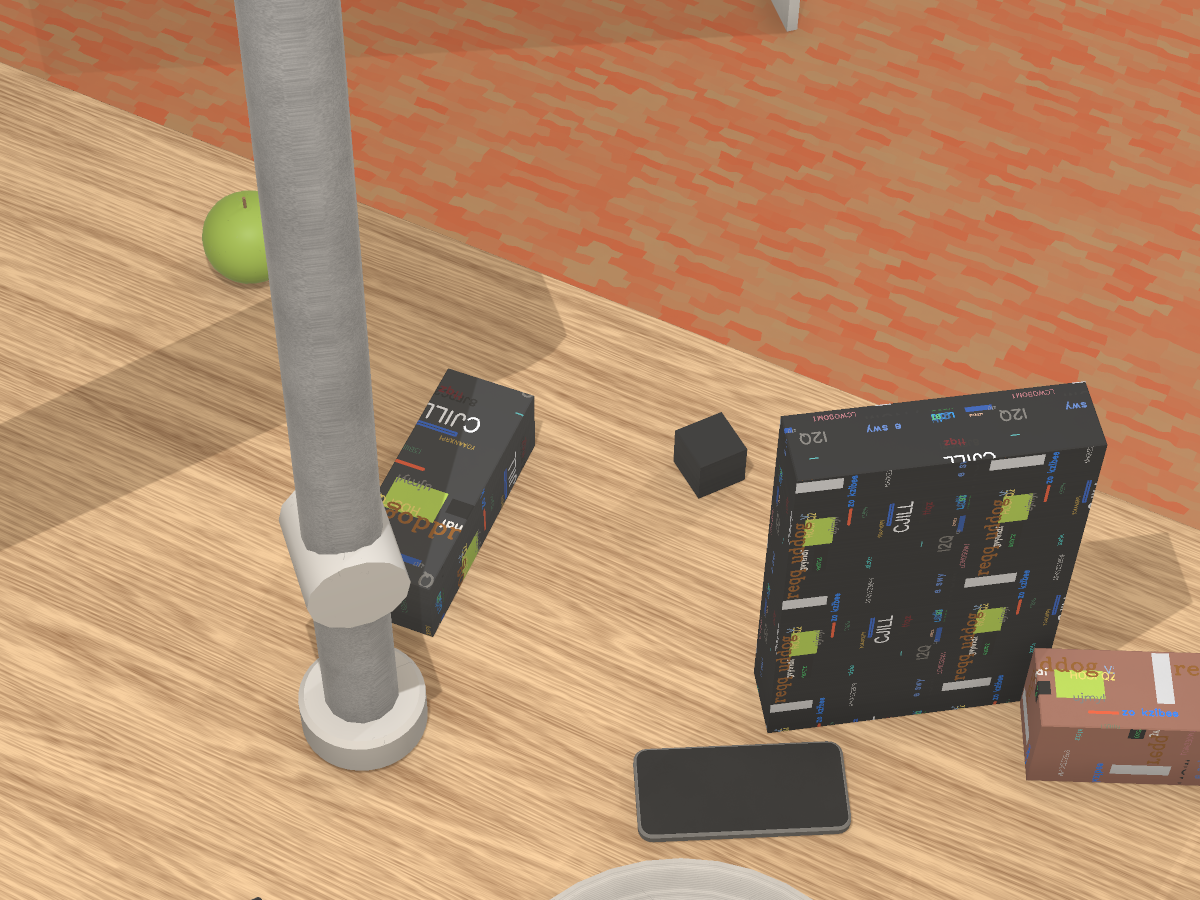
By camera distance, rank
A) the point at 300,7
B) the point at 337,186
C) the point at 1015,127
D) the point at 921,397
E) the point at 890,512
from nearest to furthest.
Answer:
1. the point at 300,7
2. the point at 337,186
3. the point at 890,512
4. the point at 921,397
5. the point at 1015,127

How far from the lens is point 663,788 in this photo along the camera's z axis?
166.0 centimetres

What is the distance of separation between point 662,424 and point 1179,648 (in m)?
0.407

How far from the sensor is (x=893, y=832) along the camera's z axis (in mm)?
1651

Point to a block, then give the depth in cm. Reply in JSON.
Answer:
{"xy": [710, 455], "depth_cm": 179.3}

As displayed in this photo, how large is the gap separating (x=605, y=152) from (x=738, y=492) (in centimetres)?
131.1

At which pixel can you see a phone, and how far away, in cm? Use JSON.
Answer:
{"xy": [741, 791], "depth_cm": 165.9}

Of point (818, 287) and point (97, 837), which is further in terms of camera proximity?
point (818, 287)

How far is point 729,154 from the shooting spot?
10.061 feet

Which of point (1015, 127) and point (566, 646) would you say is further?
point (1015, 127)

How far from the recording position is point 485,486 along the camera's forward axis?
68.89 inches

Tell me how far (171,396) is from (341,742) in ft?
1.163

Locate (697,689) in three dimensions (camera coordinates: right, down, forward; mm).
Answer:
(67, 164, 1717)

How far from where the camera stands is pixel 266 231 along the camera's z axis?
51.22 inches

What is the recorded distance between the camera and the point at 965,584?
158.7cm

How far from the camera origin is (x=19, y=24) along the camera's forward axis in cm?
319.8

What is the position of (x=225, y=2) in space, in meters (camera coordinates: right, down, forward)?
(-0.483, -0.577, 3.227)

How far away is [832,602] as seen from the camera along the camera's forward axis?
158.0 cm

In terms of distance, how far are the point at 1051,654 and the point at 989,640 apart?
1.75 inches
